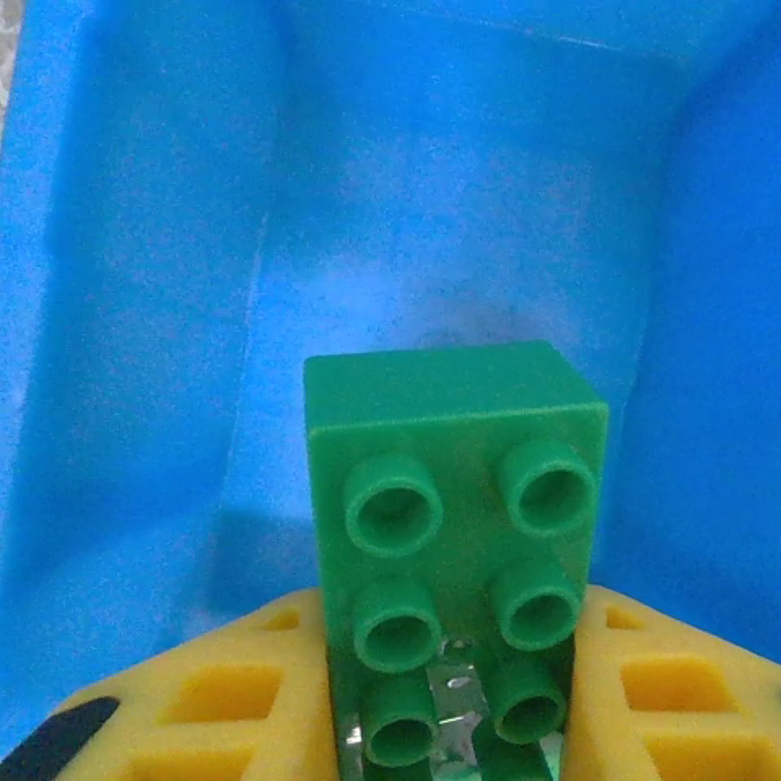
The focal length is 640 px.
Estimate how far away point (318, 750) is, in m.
0.062
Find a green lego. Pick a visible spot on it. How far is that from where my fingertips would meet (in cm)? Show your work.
Where the fingertips would meet: pixel (446, 631), depth ≈ 9.3 cm
Green lego: pixel (456, 459), depth ≈ 6.6 cm
Ahead = object depth − fingertip depth = 6.6 − 9.3 = -2.7 cm
Right of the fingertips ≈ 0.1 cm
Down from the fingertips ≈ -2.8 cm
Total distance = √(ahead² + right² + down²) = √((-2.7)² + 0.1² + (-2.8)²) = 3.9 cm
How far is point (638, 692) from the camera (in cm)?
7.0
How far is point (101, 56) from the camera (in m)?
0.103
